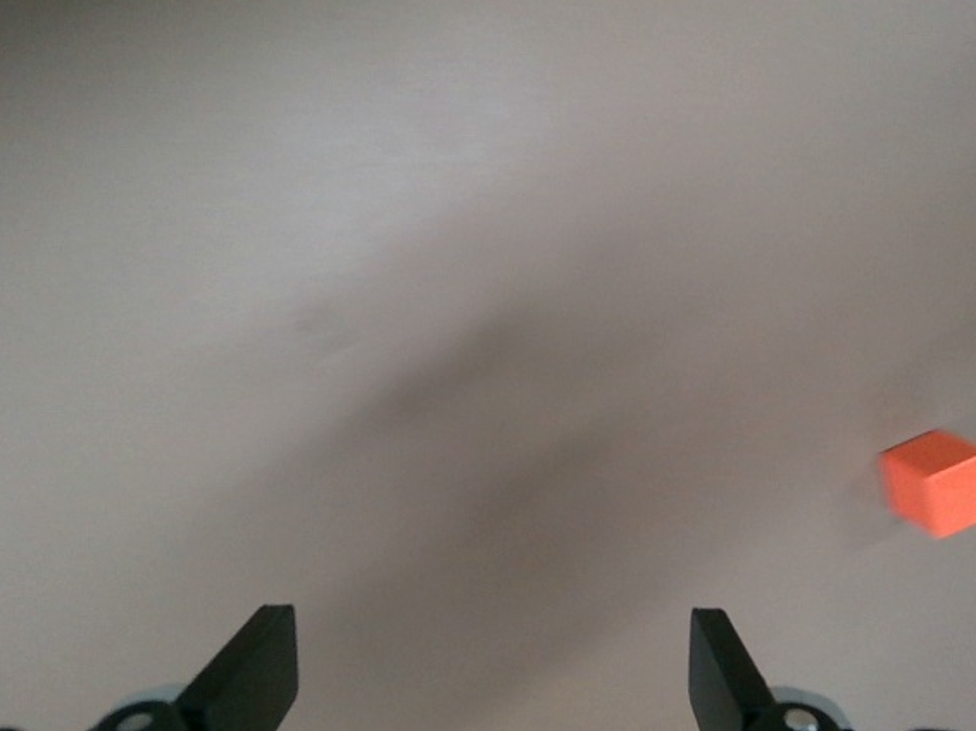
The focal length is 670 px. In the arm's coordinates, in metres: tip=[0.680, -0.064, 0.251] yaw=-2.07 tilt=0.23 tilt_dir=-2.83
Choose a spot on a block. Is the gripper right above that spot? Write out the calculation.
Block: pixel (940, 474)
Spot straight below the gripper: (451, 370)
Error right in the image ≈ 0.317 m
Error up in the image ≈ -0.080 m
Image right, in the arm's axes = (cos(yaw), sin(yaw)) = (cos(-2.07), sin(-2.07)) = (-0.479, -0.878)
Image up, in the arm's axes = (-sin(yaw), cos(yaw)) = (0.878, -0.479)
Move = error right × image right + error up × image up = 0.317 × (-0.479, -0.878) + (-0.080) × (0.878, -0.479) = (-0.222, -0.240) m
Goal = tip + move = (0.680, -0.064) + (-0.222, -0.240) = (0.458, -0.304) m
Length of the move = √((-0.222)² + (-0.240)²) = 0.327 m
Lined up (within 0.02 m)? 0.327 ≥ 0.02, so no
